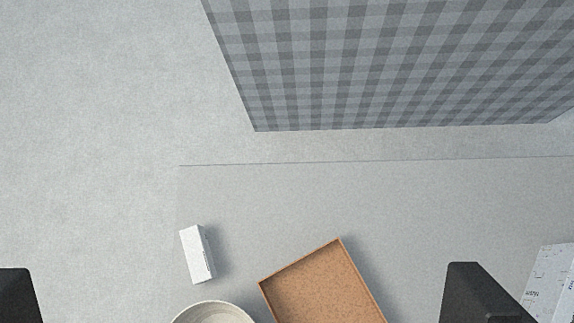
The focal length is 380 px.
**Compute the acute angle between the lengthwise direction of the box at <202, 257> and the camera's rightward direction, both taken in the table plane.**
70 degrees.

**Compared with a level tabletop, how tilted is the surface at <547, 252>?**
90 degrees.

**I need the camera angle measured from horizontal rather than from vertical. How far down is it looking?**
74 degrees.

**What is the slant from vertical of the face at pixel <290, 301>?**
90 degrees.

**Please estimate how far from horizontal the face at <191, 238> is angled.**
0 degrees.

